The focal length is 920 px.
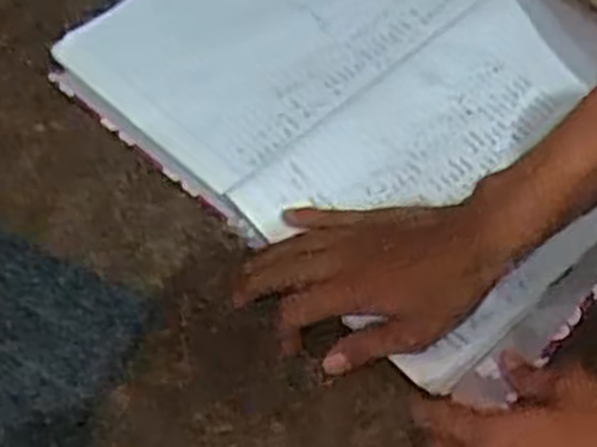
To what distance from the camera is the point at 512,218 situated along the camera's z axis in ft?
1.682

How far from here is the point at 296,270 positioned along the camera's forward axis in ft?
1.847

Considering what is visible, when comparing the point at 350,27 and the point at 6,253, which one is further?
the point at 350,27

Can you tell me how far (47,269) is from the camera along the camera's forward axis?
0.612 metres

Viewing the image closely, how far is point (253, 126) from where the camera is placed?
66.6 centimetres

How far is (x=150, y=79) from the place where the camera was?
0.690 metres

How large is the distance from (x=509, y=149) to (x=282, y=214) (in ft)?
0.557

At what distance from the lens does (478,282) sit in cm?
52.4

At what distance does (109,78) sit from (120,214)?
11.5cm

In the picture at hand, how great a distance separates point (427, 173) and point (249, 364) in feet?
0.603

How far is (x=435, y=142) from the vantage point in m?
0.644

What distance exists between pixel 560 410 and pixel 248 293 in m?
0.212

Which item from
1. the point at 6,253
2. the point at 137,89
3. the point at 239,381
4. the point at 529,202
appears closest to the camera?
the point at 529,202

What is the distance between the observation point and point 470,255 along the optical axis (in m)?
0.523

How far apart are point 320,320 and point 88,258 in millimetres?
168

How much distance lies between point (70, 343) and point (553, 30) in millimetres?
408

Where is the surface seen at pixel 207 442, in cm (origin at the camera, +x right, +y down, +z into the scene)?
(-5.3, 12.9, 54.7)

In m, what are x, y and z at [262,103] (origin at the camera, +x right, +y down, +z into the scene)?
(-0.025, -0.086, 0.671)

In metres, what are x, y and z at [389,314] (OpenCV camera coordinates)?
(0.054, 0.054, 0.539)

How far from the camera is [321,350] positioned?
550 millimetres

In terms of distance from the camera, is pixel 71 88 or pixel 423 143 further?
pixel 71 88

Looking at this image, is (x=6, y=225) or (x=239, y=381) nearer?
(x=239, y=381)

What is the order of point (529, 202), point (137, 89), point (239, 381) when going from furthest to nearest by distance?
point (137, 89), point (239, 381), point (529, 202)
